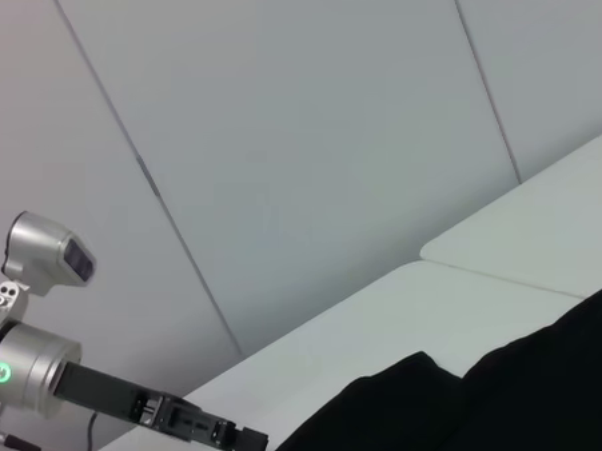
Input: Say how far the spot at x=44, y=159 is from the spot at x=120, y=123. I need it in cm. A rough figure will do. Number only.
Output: 8
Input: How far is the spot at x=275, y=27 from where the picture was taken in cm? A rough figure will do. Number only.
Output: 84
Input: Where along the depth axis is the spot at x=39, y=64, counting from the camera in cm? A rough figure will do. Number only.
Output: 78
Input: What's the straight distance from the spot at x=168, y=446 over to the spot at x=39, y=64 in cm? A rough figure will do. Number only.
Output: 37
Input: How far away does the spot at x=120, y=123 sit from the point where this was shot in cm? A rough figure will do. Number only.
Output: 82
